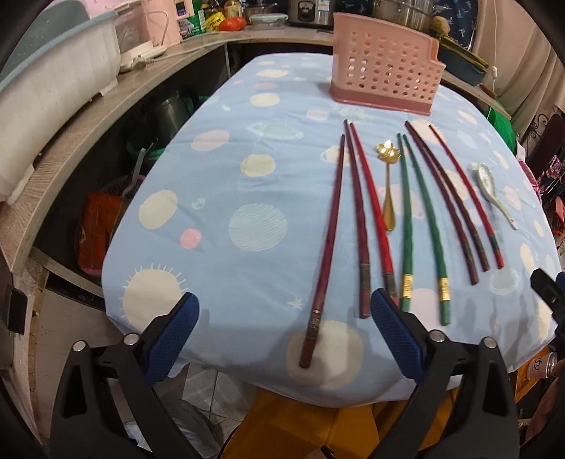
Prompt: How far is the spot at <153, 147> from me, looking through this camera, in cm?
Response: 46.1 centimetres

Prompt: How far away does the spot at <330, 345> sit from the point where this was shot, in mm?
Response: 128 millimetres

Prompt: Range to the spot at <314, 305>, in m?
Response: 0.142 metres

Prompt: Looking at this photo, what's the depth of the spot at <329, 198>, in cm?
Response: 18.9 centimetres

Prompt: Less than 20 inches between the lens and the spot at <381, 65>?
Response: yes

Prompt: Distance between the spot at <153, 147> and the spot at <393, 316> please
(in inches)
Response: 23.4 inches

